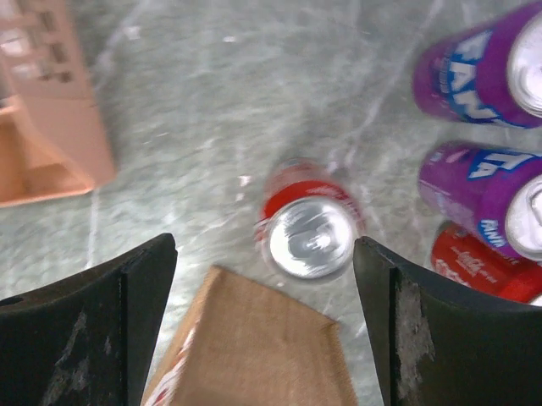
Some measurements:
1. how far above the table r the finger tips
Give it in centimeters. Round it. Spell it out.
fifteen centimetres
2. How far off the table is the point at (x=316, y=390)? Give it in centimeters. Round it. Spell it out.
eleven centimetres
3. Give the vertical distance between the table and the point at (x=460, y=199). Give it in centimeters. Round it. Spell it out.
eight centimetres
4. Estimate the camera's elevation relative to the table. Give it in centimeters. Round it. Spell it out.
twenty-nine centimetres
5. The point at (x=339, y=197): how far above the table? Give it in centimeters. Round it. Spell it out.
eleven centimetres
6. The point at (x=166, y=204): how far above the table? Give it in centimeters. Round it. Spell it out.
zero centimetres
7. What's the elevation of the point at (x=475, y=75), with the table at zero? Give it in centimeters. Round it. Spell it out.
nine centimetres
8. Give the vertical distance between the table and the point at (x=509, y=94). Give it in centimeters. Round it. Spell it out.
eleven centimetres
